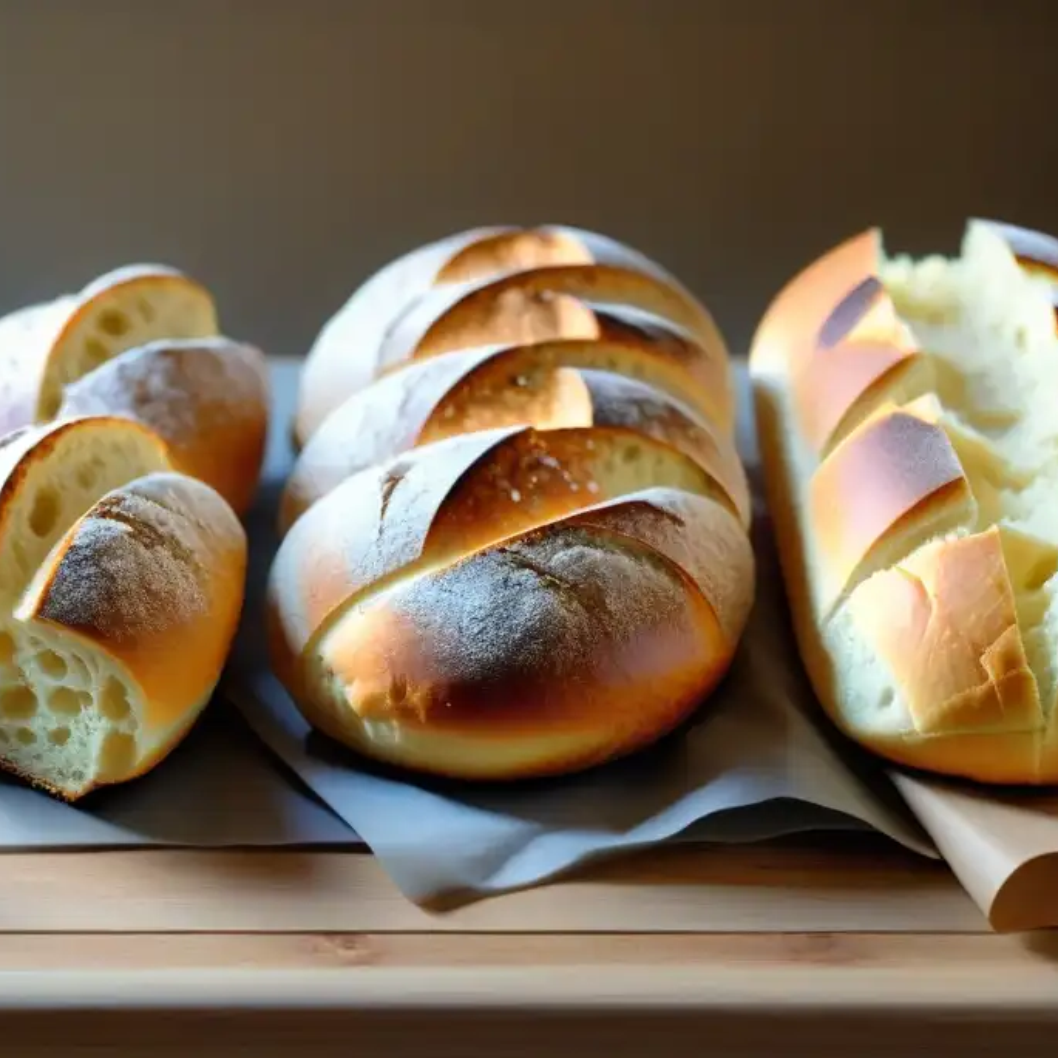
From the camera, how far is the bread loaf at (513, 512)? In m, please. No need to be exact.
Depth: 0.64 m.
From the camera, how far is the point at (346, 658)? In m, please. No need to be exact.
Depth: 0.63 m.
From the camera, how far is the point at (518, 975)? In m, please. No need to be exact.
Depth: 0.57 m.
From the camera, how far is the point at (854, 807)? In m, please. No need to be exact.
Depth: 0.62 m.
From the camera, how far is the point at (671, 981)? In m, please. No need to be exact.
Depth: 0.57 m.
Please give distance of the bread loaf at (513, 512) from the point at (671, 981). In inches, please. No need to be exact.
I'd say 5 in.
